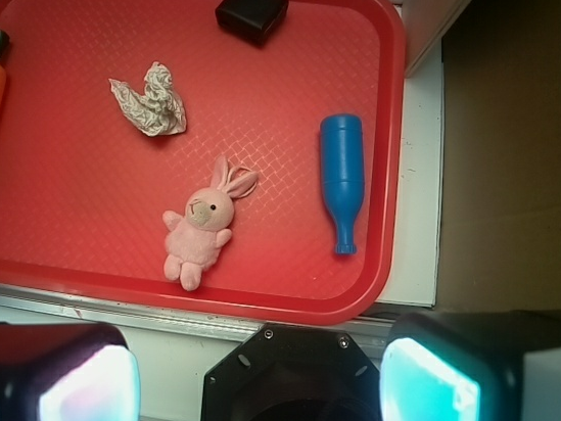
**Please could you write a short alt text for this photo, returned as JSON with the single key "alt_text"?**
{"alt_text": "A pink plush rabbit, a blue bottle-shaped object, crumpled paper and a black object on a red tray, seen from above a gripper."}

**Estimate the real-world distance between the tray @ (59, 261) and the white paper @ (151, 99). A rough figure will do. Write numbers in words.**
Sixteen centimetres

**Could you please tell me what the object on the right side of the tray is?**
It is a blue bottle-shaped object with its narrow neck pointing toward the bottom of the picture.

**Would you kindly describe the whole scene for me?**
A red tray with rounded corners holds a pink plush rabbit, a blue bottle-shaped object, a crumpled piece of pale paper and a black object near the top edge. Part of an orange item shows at the left edge. Parts of a dark gripper with glowing bluish tips are visible along the bottom.

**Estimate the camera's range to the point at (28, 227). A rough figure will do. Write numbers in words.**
Twenty-seven centimetres

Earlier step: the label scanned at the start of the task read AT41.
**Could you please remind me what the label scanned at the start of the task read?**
The label scanned at the start of the task read AT41.

